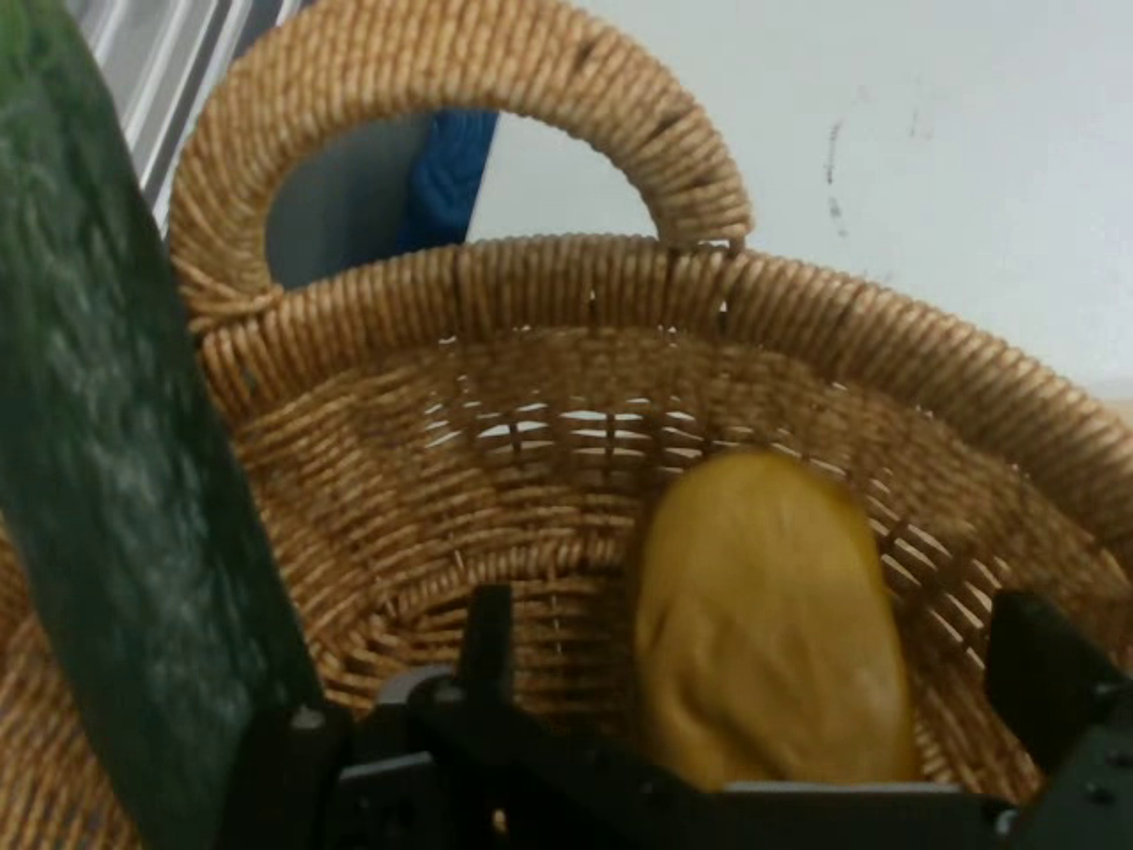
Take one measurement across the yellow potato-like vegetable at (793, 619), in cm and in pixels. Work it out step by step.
Actual size ≈ 4.4 cm
Edge pixels: (633, 636), (890, 609)
Size in pixels = √((890 − 633)² + (636 − 609)²) = 258 px
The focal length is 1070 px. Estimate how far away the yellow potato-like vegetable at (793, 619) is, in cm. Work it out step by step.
Distance from the camera = focal length × actual size / size in pixels = 1070 × 4.4 / 258 = 18.2 cm
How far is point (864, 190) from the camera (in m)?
0.308
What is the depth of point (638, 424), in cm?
23.6
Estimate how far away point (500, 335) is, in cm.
21.9
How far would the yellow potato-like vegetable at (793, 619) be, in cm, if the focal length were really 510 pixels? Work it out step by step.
Distance from the camera = focal length × actual size / size in pixels = 510 × 4.4 / 258 = 8.7 cm
